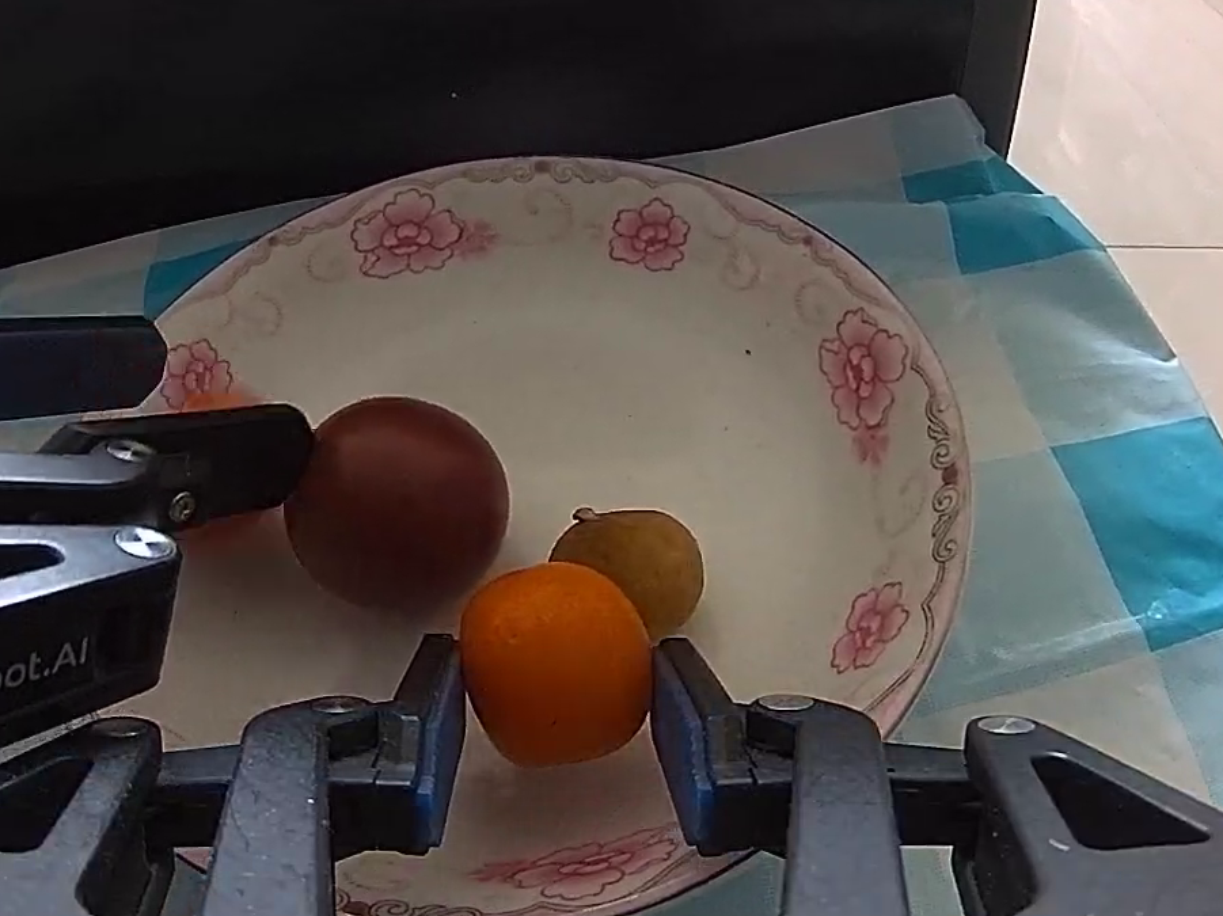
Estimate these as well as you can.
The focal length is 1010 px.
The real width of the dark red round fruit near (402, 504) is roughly 3.6cm.
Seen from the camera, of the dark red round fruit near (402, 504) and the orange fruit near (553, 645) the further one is the dark red round fruit.
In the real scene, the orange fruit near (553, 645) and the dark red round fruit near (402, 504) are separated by 4.5cm, point to point.
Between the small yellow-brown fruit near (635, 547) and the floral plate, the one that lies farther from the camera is the floral plate.
